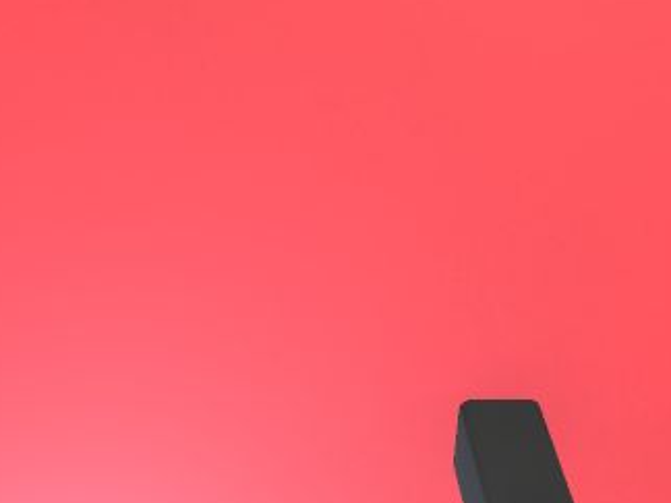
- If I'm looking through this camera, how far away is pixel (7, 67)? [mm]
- 135 mm
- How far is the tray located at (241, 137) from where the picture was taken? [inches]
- 5.3 in
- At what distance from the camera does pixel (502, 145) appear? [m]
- 0.132 m
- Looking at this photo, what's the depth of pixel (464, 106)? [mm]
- 131 mm
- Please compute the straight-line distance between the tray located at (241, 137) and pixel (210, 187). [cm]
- 0.6 cm
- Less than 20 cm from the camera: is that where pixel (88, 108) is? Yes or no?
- yes
